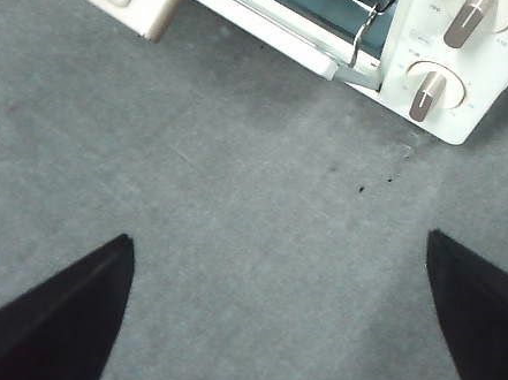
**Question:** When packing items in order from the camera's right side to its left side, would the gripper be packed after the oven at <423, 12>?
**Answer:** yes

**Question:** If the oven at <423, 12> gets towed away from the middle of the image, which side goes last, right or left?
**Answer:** left

